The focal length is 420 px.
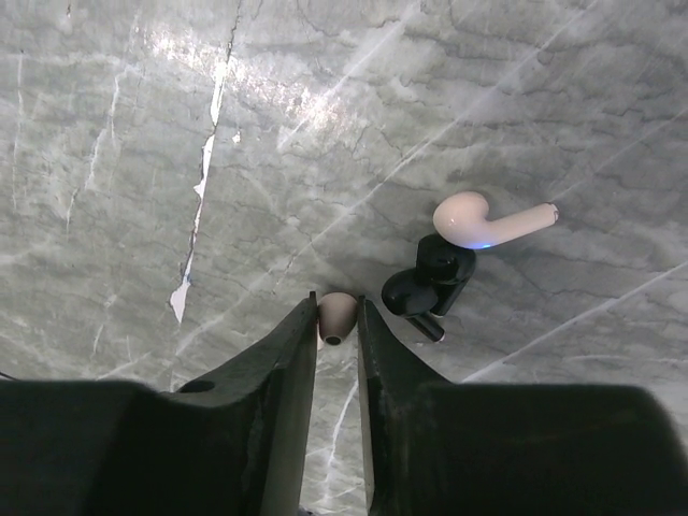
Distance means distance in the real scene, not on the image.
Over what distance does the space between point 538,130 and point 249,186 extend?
87 mm

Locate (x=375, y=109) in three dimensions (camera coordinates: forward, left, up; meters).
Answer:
(0.117, -0.007, 0.040)

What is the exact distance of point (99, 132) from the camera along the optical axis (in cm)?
14.0

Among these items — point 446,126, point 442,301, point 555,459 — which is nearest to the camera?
point 555,459

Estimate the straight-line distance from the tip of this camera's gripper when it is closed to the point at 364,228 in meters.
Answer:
0.031

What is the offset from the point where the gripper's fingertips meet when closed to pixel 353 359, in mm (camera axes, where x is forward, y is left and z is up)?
(19, -6, -23)

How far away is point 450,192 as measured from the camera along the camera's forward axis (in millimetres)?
124

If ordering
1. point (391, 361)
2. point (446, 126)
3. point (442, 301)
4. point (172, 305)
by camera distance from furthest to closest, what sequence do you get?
point (172, 305)
point (442, 301)
point (446, 126)
point (391, 361)

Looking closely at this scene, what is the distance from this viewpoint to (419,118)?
11.5 centimetres

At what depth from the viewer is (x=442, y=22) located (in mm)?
102

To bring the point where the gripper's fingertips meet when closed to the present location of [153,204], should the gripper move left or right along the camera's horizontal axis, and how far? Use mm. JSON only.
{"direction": "left", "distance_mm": 66}

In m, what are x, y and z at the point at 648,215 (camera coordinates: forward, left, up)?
(0.115, -0.082, 0.011)

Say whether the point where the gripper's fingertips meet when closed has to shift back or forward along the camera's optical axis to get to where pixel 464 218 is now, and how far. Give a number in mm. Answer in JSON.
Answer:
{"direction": "back", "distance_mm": 35}

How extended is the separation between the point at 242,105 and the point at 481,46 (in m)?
0.068

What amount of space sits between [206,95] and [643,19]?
0.113 meters

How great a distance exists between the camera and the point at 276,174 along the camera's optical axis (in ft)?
0.439

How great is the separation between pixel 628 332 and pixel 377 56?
4.55 inches

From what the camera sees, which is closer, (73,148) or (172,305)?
(73,148)

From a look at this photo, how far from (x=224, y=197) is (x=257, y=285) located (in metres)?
0.036

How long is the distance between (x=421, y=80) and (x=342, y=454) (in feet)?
0.562

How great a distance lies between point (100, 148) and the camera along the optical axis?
0.143 metres

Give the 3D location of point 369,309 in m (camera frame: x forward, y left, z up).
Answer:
(0.132, -0.005, -0.017)

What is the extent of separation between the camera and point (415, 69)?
109 millimetres

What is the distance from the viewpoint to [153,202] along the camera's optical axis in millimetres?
150

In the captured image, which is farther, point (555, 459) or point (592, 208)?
point (592, 208)

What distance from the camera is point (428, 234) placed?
133mm
